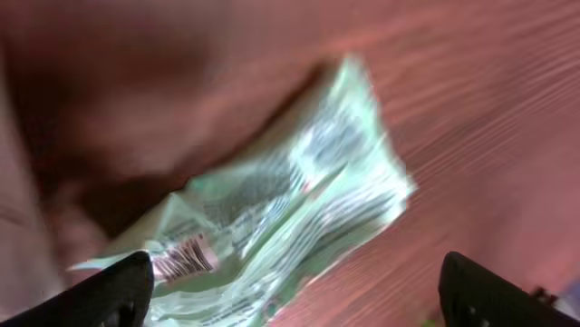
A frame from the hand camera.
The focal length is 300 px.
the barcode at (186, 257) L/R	Left
